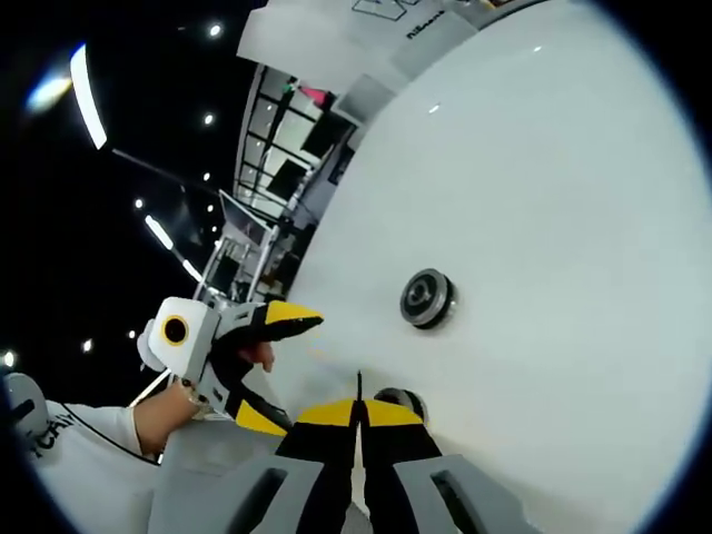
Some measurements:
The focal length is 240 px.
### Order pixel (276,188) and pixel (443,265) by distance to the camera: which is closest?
pixel (443,265)

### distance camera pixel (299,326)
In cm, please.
about 16.9 cm

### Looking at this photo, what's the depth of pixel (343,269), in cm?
about 36.4 cm

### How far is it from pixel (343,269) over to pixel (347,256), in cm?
about 2.5 cm

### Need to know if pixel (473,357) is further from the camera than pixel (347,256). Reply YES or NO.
NO

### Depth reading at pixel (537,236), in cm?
about 11.3 cm

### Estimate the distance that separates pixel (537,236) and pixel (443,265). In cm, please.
about 8.2 cm

